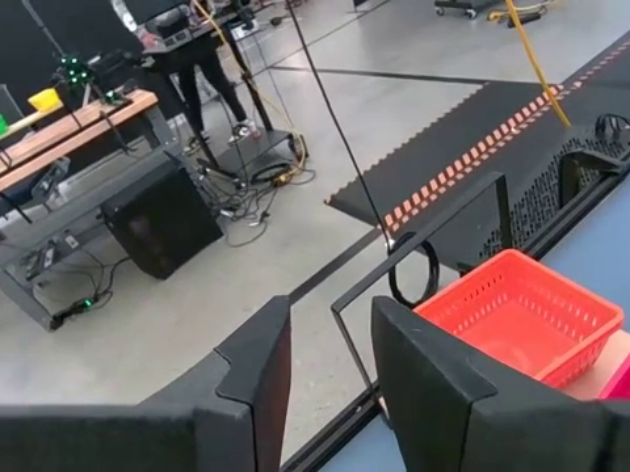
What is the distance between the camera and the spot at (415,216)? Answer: 2.023 meters
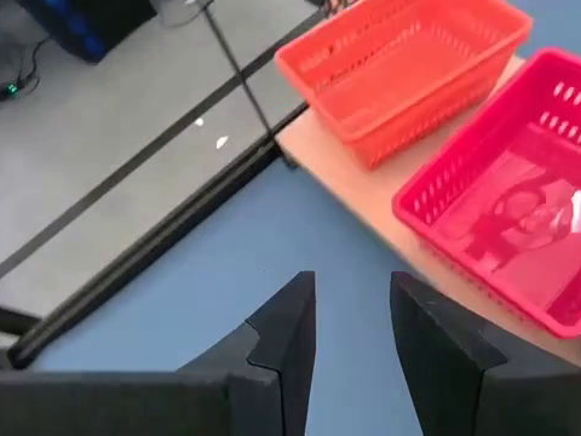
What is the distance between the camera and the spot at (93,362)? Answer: 0.352 meters
